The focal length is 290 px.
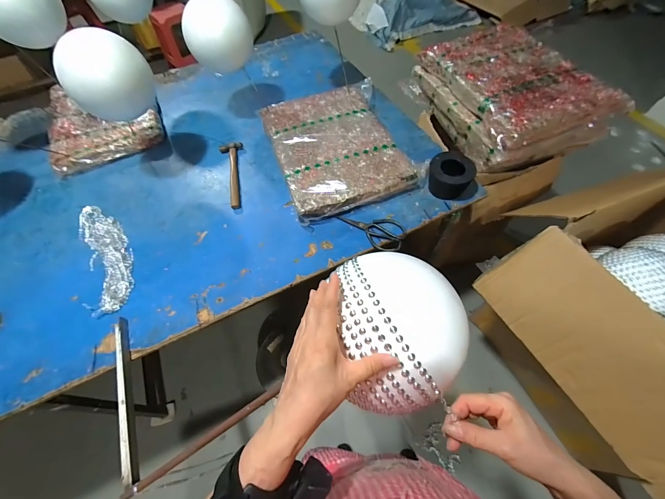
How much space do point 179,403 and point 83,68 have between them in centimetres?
123.0

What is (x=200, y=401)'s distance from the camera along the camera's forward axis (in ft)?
4.115

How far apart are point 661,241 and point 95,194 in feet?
5.525

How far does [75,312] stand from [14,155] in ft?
2.856

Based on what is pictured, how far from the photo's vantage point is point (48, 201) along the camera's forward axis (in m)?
0.927

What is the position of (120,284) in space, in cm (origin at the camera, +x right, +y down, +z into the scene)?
(-53.5, 8.9, 72.9)

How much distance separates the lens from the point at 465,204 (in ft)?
2.671

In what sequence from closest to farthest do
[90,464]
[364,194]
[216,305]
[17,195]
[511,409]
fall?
[511,409] < [216,305] < [364,194] < [17,195] < [90,464]

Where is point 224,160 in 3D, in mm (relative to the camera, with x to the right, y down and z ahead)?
(-363, -297, 968)

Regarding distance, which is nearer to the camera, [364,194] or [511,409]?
[511,409]

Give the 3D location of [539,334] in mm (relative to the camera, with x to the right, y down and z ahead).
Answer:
(538, 220, 751)

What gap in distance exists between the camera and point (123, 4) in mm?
964

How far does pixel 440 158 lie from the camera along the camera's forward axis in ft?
2.598

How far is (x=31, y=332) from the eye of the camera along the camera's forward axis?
0.712 meters

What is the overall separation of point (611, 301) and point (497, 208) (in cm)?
43.0

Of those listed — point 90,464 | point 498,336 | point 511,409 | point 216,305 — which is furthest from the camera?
point 90,464

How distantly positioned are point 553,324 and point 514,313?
3.47 inches

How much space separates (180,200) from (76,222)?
31.5cm

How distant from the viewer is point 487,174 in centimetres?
92.5

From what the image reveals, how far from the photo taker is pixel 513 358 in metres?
1.205

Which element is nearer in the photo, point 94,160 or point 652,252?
point 652,252

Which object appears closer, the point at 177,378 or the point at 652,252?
the point at 652,252

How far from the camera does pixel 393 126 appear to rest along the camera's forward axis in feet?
3.324
